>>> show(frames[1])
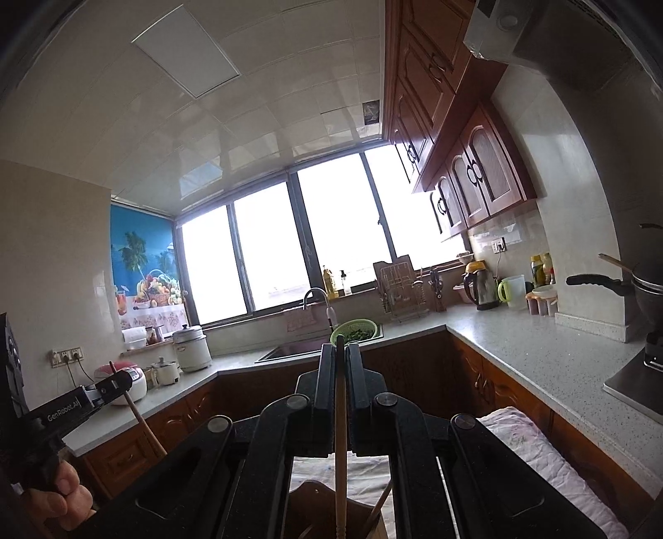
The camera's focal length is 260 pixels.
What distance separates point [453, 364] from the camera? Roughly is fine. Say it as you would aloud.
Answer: one hundred twenty-two centimetres
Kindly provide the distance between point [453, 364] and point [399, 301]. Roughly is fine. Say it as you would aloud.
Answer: sixty centimetres
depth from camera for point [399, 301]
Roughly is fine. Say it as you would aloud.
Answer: one hundred sixty-nine centimetres
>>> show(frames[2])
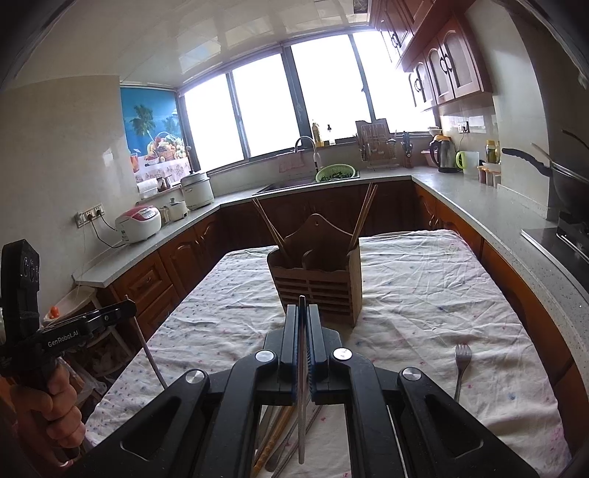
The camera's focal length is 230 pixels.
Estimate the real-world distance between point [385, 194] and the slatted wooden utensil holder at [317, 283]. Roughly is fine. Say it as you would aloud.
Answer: one hundred twenty-three centimetres
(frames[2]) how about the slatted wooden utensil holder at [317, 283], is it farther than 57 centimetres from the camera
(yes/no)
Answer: no
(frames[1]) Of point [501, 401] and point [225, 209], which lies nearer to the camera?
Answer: point [501, 401]
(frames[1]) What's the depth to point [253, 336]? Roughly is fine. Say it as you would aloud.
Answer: two hundred six centimetres
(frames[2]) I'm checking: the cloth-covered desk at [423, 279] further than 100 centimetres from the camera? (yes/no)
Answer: no
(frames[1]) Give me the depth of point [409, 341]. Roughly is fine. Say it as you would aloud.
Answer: one hundred thirty centimetres
